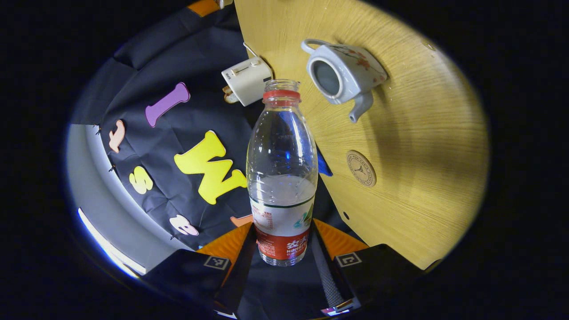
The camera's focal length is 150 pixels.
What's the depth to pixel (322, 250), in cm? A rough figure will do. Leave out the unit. 8
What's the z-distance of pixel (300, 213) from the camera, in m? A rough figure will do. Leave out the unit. 0.10
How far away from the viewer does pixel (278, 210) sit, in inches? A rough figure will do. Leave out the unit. 4
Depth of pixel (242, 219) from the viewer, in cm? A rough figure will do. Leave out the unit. 73
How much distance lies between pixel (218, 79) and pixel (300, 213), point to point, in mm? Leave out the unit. 715
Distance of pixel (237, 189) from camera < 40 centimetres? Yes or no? No.
